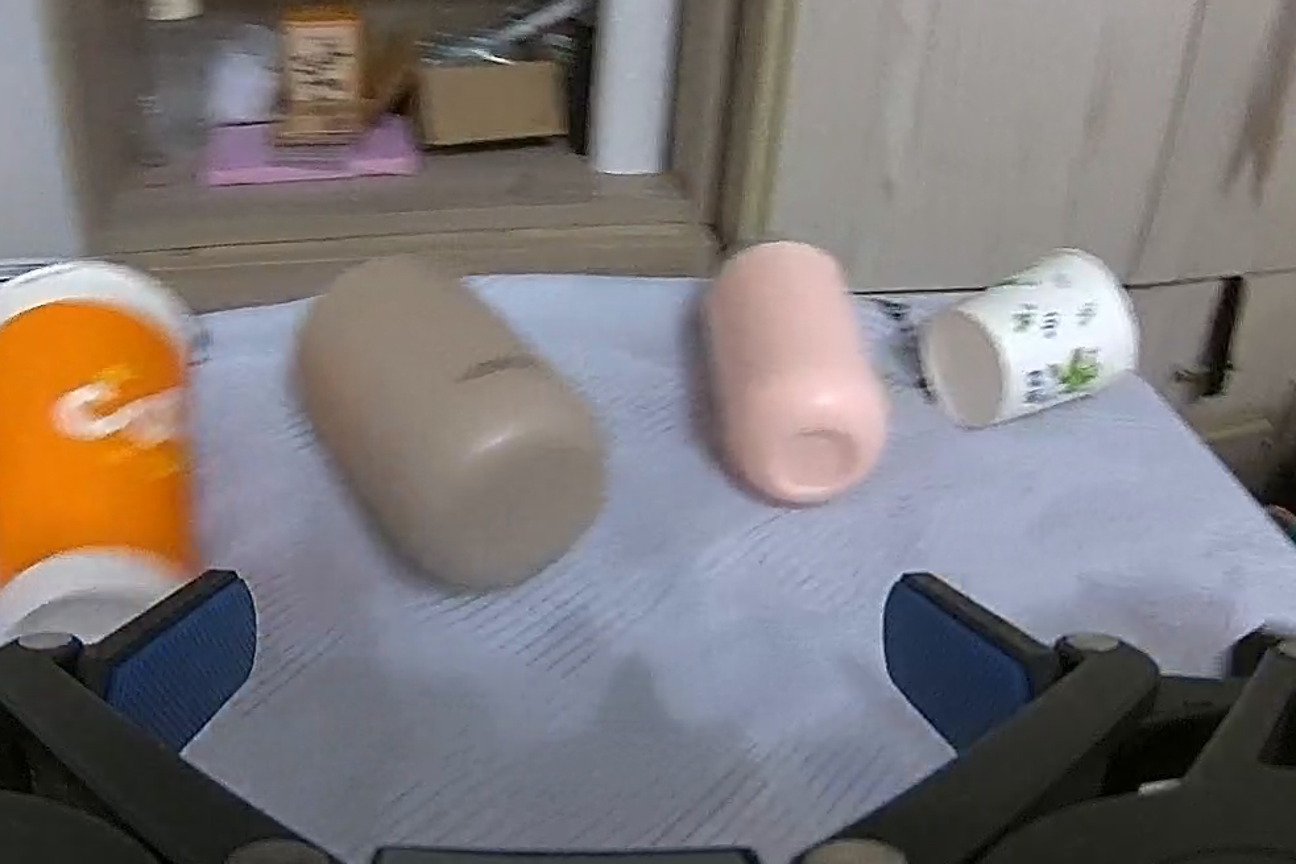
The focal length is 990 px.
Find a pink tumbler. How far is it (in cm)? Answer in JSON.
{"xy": [799, 397], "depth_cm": 32.9}
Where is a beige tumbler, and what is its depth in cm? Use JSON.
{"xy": [463, 445], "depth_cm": 27.4}
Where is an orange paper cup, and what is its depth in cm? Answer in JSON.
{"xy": [74, 350], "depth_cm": 28.9}
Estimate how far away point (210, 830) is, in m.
0.064
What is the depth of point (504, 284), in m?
0.433
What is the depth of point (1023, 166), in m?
0.711
